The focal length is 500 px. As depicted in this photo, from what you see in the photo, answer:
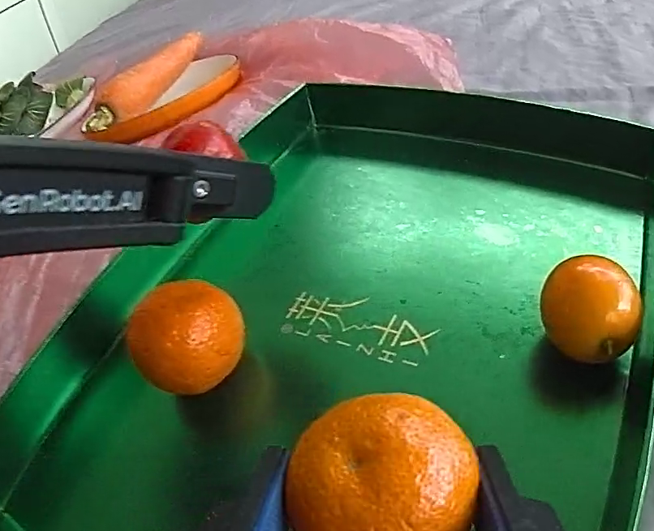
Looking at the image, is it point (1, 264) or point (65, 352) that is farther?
point (1, 264)

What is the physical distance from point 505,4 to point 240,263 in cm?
48.8

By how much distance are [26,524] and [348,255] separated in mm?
186

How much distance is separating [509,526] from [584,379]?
10.3 cm

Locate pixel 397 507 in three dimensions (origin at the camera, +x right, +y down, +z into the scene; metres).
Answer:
(0.013, 0.045, 0.085)

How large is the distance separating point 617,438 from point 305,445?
0.355 feet

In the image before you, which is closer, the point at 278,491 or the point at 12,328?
the point at 278,491

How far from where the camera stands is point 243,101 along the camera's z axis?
36.6 cm

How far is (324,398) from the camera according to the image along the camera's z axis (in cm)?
17.6

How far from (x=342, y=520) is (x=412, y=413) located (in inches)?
1.06

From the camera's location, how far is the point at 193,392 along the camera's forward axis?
17.2 centimetres

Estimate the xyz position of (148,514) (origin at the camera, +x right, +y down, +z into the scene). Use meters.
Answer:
(-0.066, 0.086, 0.155)

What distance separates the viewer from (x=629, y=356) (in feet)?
0.52

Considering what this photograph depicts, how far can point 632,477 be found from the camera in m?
0.11

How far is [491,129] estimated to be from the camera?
0.880 ft

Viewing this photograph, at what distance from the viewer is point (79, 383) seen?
202 mm

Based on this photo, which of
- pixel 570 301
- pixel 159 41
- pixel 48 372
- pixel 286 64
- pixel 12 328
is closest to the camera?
pixel 570 301

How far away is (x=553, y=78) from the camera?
34.0 centimetres

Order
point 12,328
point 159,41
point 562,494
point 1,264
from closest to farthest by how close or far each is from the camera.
point 562,494, point 12,328, point 1,264, point 159,41

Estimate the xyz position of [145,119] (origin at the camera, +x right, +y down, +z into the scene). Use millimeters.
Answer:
(-159, -129, 404)

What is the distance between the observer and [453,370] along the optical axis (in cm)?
17.3

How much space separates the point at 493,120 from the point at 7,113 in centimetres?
54.0

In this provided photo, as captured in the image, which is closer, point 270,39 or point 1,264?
point 1,264
